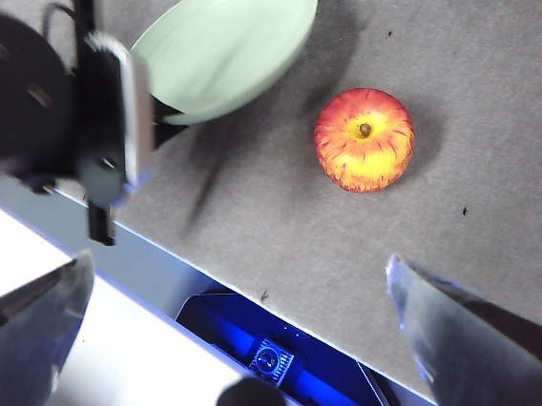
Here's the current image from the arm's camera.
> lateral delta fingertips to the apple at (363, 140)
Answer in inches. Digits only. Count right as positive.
3.2
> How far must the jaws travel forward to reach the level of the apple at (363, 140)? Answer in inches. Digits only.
6.5
